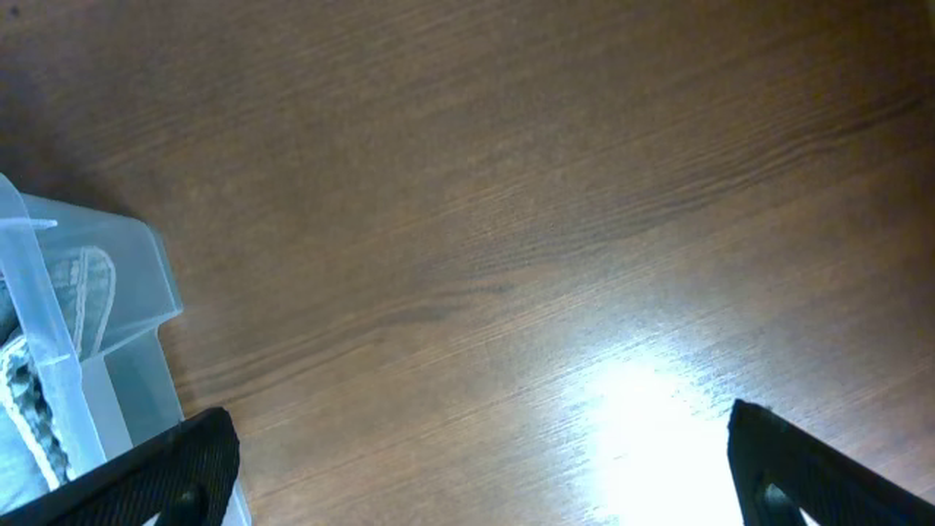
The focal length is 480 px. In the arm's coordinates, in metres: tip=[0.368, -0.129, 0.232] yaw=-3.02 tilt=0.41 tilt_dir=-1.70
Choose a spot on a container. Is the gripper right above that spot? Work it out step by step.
Container: pixel (95, 399)
Going straight down, the gripper lands at: (429, 299)
Gap right in the picture: about -0.144 m
Gap up in the picture: about -0.028 m
Picture right, in the arm's axes = (cos(yaw), sin(yaw)) = (cos(-3.02), sin(-3.02)) = (-0.993, -0.121)
Picture up, in the arm's axes = (-sin(yaw), cos(yaw)) = (0.121, -0.993)
Move = gap right * picture right + gap up * picture up = -0.144 * (-0.993, -0.121) + (-0.028) * (0.121, -0.993) = (0.140, 0.045) m
Goal = tip + move = (0.368, -0.129) + (0.140, 0.045) = (0.508, -0.084) m
Distance to move = sqrt(0.140^2 + 0.045^2) = 0.147 m
Lined up (within 0.02 m)? 0.147 >= 0.02, so no
